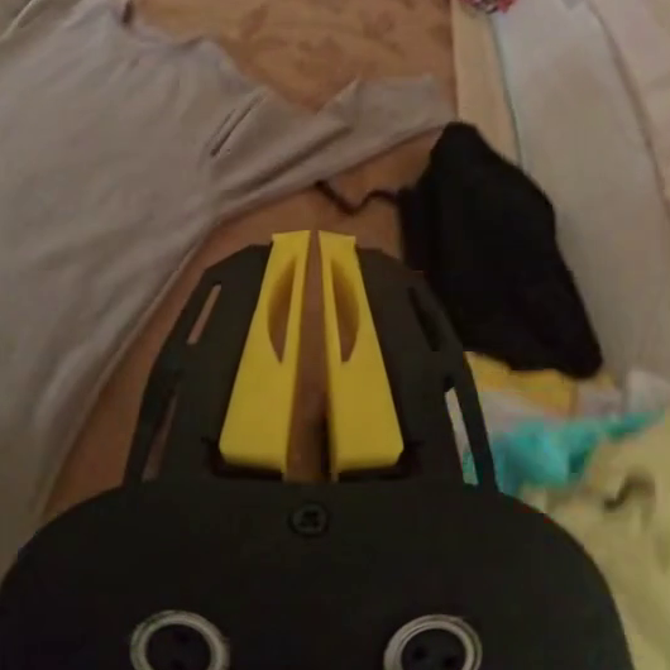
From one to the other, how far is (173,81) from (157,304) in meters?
0.326

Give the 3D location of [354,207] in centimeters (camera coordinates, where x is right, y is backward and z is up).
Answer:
(2.9, -47.0, 17.4)

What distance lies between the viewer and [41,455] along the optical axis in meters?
0.282

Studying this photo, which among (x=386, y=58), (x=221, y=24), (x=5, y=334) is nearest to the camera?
(x=5, y=334)

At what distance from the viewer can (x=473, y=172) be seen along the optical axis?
1.435ft

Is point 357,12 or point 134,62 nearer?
point 134,62

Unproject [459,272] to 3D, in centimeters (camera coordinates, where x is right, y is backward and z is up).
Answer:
(15.2, -41.4, 7.0)

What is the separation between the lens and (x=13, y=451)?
26.6 centimetres

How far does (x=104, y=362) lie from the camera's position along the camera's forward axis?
32.4cm

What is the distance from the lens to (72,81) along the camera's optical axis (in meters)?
0.314

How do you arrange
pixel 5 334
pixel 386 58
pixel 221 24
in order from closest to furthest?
1. pixel 5 334
2. pixel 221 24
3. pixel 386 58

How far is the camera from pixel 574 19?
523 millimetres

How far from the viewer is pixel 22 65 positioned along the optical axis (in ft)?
0.906

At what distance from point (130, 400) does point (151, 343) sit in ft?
0.211

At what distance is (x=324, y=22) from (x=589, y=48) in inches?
23.90

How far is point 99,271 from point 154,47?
0.368 meters

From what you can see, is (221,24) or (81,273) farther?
(221,24)

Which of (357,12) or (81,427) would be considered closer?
(81,427)

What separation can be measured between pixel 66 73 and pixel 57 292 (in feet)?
1.063

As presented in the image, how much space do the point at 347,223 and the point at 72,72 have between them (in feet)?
1.503

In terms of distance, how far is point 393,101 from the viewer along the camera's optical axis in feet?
1.778

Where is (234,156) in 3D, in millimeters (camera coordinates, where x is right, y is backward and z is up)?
(-132, -410, 229)

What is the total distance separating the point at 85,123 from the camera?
12.70 inches
